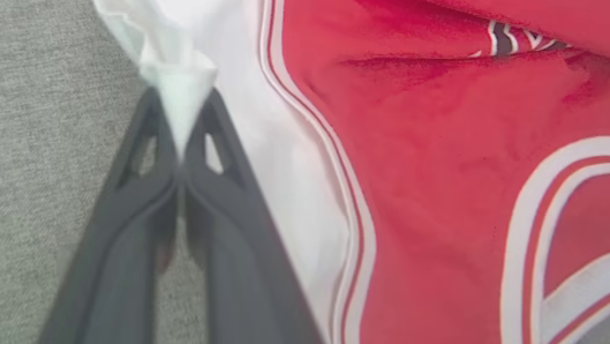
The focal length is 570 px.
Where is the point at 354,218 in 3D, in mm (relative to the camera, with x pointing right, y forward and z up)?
(17, 207, -15)

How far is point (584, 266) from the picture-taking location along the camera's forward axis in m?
0.253

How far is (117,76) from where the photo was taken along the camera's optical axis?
0.196 meters

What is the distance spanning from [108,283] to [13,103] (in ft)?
0.458

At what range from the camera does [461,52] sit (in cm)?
24.3

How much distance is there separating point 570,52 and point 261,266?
246 millimetres

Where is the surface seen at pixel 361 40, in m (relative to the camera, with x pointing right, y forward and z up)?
(0.023, 0.226, 0.052)

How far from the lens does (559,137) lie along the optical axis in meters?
0.260

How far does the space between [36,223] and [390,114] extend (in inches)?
5.36

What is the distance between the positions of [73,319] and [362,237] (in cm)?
15.3

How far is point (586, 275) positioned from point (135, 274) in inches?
8.90

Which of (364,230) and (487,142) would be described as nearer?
(364,230)

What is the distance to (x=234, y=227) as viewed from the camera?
0.244ft

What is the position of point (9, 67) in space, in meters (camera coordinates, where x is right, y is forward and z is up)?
(-0.101, 0.181, 0.035)

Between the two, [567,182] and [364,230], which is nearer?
[364,230]

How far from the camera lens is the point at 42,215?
17.5 centimetres

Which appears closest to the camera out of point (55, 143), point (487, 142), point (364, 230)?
point (55, 143)

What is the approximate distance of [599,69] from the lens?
0.282 metres

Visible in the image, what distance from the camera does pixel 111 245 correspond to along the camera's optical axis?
70 mm

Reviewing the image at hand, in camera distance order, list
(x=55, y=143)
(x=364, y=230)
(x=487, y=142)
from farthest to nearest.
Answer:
(x=487, y=142)
(x=364, y=230)
(x=55, y=143)

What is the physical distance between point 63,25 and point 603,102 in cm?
23.7

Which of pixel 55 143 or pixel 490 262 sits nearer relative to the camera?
pixel 55 143

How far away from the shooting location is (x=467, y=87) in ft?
0.815
